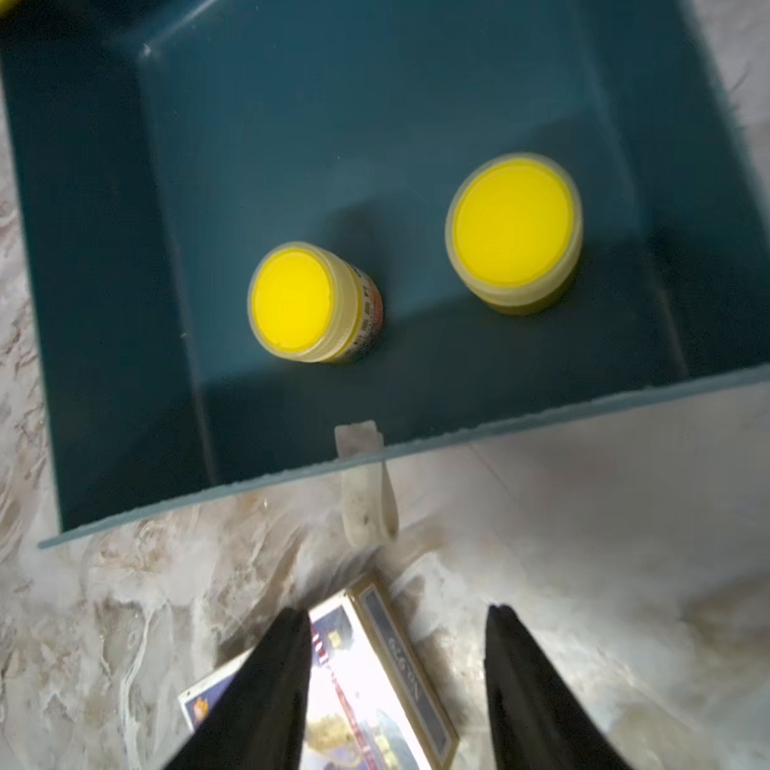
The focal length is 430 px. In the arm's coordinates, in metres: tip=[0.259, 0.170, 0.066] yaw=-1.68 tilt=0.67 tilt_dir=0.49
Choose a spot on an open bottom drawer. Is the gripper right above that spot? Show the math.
Open bottom drawer: pixel (76, 267)
Where the gripper would land: (465, 558)
Error right in the image ≈ -0.124 m
Error up in the image ≈ 0.091 m
Image right, in the arm's axes = (cos(yaw), sin(yaw)) = (cos(-1.68), sin(-1.68)) = (-0.109, -0.994)
Image up, in the arm's axes = (-sin(yaw), cos(yaw)) = (0.994, -0.109)
Move = error right × image right + error up × image up = -0.124 × (-0.109, -0.994) + 0.091 × (0.994, -0.109) = (0.104, 0.113) m
Goal = tip + move = (0.259, 0.170) + (0.104, 0.113) = (0.363, 0.283) m
Length of the move = √(0.104² + 0.113²) = 0.154 m
Lined up (within 0.02 m)? 0.154 ≥ 0.02, so no
